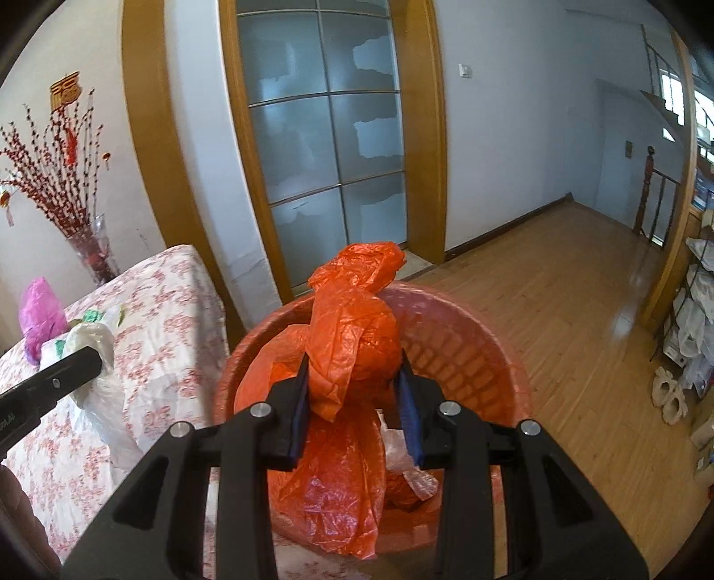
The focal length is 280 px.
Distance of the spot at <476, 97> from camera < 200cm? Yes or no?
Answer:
yes
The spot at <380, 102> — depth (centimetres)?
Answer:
127.5cm
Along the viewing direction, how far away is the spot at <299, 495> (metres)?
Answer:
0.087m
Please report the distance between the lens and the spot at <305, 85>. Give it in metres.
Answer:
1.042m
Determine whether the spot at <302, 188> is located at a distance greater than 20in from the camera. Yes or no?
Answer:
yes
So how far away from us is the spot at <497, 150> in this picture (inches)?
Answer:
60.1in
